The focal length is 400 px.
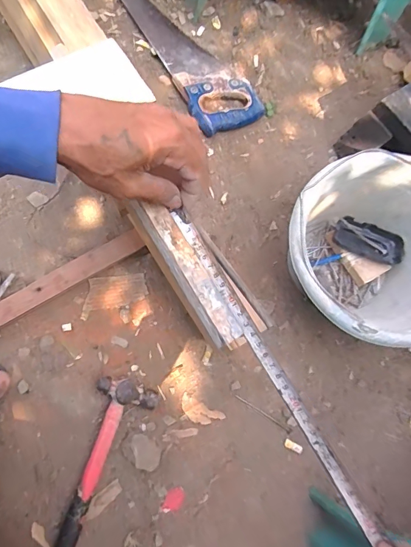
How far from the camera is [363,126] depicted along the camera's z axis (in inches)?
26.90

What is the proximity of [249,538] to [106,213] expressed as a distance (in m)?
0.532

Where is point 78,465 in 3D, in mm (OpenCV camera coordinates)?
(-193, 281, 592)

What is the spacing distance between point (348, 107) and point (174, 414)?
2.075 feet

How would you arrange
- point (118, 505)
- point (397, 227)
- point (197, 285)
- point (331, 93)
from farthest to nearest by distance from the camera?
1. point (331, 93)
2. point (397, 227)
3. point (118, 505)
4. point (197, 285)

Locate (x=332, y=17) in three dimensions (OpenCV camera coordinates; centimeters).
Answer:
(25.1, -52.2, 81.3)

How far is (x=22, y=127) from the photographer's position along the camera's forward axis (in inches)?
10.19

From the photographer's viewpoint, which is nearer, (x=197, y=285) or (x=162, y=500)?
(x=197, y=285)

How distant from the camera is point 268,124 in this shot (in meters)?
0.742

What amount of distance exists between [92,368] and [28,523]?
22.2 centimetres

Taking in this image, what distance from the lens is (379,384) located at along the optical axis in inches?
27.29

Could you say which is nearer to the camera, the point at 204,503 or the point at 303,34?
the point at 204,503

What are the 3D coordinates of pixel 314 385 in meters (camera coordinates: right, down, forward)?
(0.162, 0.170, 0.680)

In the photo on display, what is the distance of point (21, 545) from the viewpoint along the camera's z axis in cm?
55.1

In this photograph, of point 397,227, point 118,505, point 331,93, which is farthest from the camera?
point 331,93

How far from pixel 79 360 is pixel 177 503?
0.246 metres

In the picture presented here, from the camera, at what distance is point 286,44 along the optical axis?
30.82 inches

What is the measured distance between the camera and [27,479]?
0.569 m

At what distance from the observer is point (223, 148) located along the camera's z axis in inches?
28.60

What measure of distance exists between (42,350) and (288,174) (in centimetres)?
51.8

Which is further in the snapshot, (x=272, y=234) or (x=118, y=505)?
(x=272, y=234)

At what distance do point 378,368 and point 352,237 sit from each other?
0.211m

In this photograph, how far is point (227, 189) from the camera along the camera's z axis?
0.716 m
